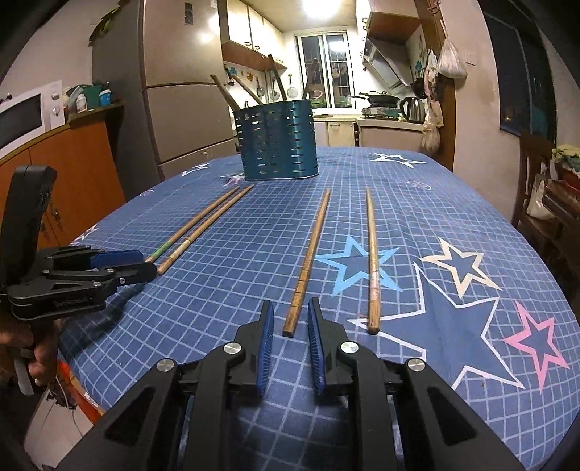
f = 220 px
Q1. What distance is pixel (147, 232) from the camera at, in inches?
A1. ~10.8 inches

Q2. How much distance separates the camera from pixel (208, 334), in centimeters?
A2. ~12.5 centimeters

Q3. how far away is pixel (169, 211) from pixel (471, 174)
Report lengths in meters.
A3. ~1.504 meters

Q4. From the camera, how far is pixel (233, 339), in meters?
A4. ~0.121 meters

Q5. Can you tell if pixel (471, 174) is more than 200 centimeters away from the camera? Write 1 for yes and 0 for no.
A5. 0

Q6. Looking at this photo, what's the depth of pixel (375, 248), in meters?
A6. ~0.172 meters

